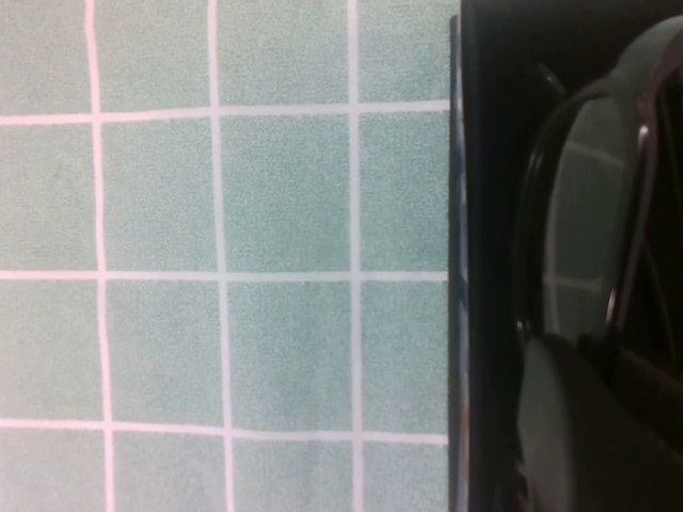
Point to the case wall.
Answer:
(486,267)

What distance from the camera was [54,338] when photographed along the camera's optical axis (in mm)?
203

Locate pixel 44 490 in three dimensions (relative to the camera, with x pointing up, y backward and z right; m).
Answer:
(-0.070, -0.206, -0.093)

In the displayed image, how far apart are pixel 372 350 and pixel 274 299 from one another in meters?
0.033

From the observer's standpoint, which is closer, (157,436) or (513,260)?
(513,260)

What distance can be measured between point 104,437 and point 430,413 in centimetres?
10.1

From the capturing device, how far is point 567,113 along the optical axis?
152 mm

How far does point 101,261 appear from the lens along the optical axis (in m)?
0.199

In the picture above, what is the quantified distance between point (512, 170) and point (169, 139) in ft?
0.331

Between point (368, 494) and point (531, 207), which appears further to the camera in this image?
point (368, 494)

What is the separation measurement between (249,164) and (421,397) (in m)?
0.085

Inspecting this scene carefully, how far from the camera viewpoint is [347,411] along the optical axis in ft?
0.626

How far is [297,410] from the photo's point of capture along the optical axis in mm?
193

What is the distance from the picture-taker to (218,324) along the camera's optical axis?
195 mm

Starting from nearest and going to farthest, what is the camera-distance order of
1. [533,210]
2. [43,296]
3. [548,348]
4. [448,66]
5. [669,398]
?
[669,398] < [548,348] < [533,210] < [448,66] < [43,296]

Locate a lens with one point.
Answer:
(582,235)

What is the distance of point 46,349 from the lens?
0.203 meters

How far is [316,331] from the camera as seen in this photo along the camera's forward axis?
0.191m

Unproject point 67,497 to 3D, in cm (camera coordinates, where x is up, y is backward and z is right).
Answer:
(-7.2, -20.6, -8.5)
